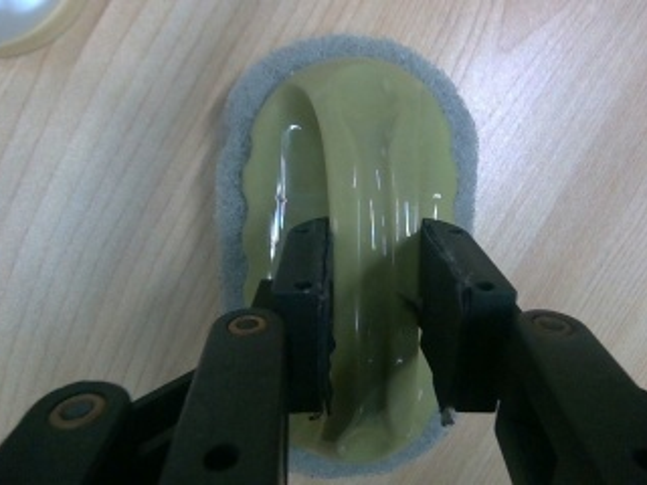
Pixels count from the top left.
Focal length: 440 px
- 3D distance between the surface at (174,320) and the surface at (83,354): 3.3cm.
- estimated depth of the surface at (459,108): 15.0cm.
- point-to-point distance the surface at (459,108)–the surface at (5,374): 18.1cm.
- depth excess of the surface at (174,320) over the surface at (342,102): 5.6cm.
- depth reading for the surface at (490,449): 16.6cm.
